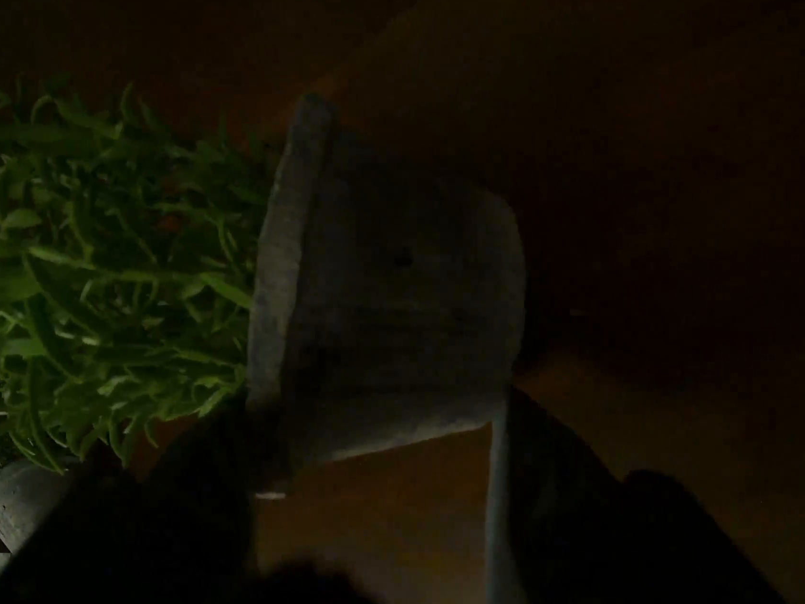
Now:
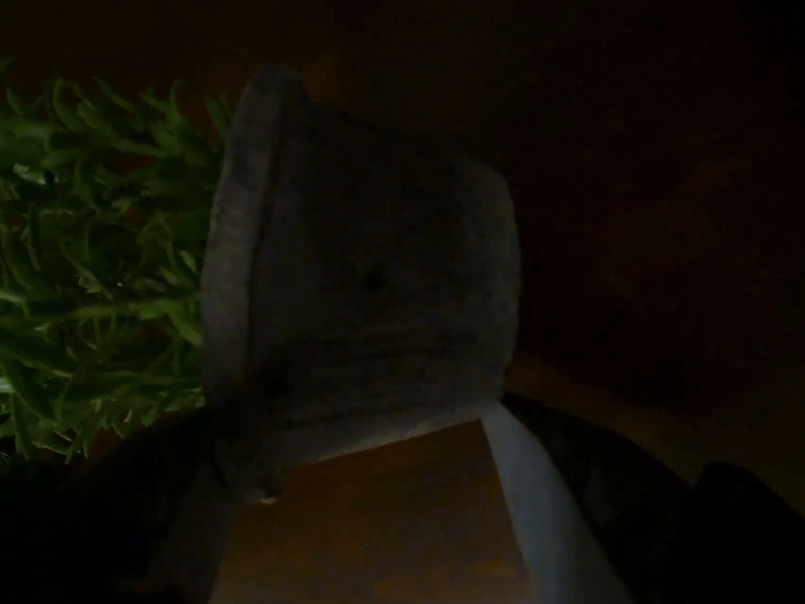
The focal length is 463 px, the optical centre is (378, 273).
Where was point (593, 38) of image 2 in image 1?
out of view
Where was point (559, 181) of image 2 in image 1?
[751, 89]
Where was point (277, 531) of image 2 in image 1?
[363, 470]
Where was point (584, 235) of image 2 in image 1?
[783, 143]
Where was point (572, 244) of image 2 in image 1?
[769, 152]
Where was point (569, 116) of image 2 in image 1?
[757, 29]
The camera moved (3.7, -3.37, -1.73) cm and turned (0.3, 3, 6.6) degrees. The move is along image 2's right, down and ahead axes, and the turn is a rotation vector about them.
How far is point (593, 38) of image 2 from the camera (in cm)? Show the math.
In image 1: out of view, so can't triangulate
Estimated depth ≈ 13.3 cm
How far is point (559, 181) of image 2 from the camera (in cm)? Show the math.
In image 1: (751, 89)
Lens distortion: too large to triangulate
Estimated depth ≈ 13.4 cm
